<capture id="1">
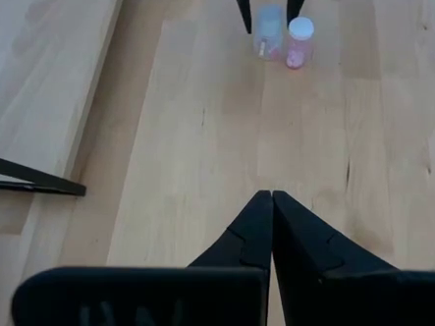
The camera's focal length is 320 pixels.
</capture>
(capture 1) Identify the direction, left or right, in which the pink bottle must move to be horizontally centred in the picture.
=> left
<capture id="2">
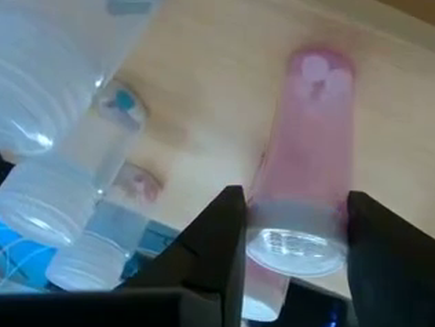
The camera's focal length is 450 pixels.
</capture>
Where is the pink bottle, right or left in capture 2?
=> right
